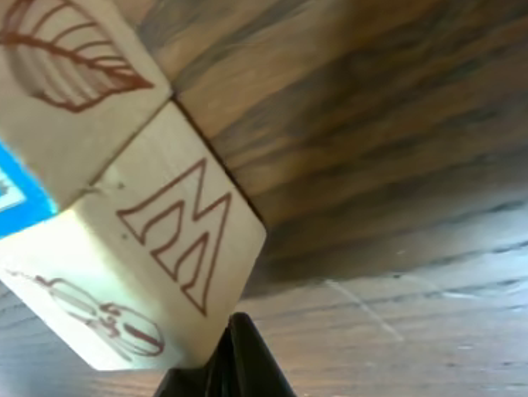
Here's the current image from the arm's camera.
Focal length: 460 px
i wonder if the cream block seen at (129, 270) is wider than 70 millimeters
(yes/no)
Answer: No
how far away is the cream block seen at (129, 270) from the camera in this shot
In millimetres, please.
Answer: 62
